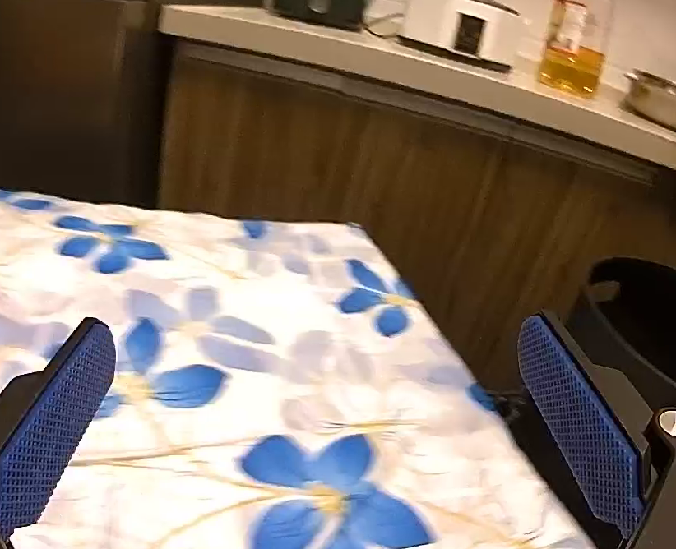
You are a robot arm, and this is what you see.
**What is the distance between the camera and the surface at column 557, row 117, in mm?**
The camera is 729 millimeters from the surface at column 557, row 117.

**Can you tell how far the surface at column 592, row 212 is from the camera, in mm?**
It's roughly 807 millimeters from the lens.

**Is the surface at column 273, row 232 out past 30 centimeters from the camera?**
yes

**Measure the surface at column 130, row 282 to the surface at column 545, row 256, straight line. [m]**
My estimate is 0.744 meters.

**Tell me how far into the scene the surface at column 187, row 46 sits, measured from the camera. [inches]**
30.9 inches or so.

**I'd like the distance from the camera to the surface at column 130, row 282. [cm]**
Its depth is about 33.4 centimeters.

